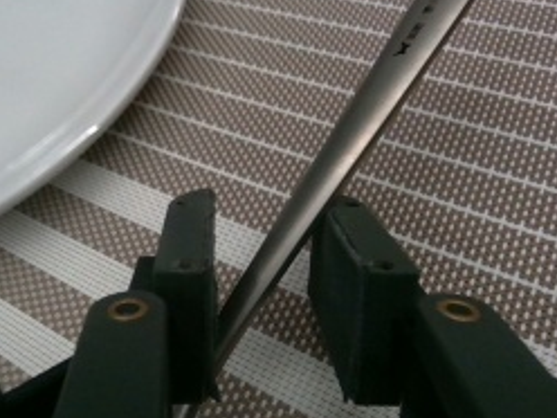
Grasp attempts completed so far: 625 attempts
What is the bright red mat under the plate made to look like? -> It isn't red; it's brown and white.
Is distance camera to the striped placemat at pixel (535, 117) smaller than 170 millimeters? Yes or no? -> yes
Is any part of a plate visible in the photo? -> Yes, part of one.
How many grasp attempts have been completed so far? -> So far, 625 grasp attempts have been completed.
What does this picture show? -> A dark two-fingered gripper is positioned around a slim metal utensil handle, with a woven striped mat beneath and part of a white plate nearby.
Tell me whether the steel utensil handle at pixel (376, 104) is closer to the camera than the surface at (504, 180). Yes or no? -> yes
